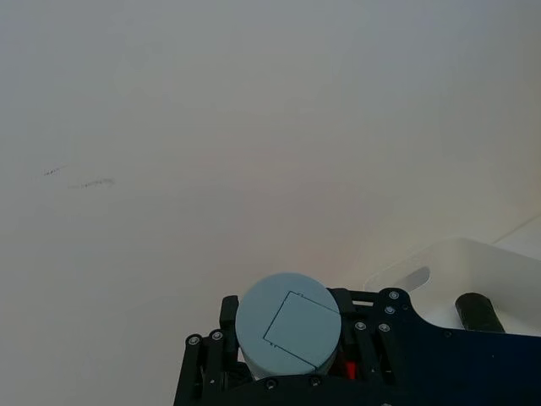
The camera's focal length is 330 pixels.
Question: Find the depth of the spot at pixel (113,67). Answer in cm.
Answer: 33.1

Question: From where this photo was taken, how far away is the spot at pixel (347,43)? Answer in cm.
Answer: 43.7

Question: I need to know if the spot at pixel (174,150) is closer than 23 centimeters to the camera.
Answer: no

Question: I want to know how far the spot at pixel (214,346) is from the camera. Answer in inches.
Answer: 6.2

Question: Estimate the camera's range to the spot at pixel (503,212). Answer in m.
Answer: 0.664

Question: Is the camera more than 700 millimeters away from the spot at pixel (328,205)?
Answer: no

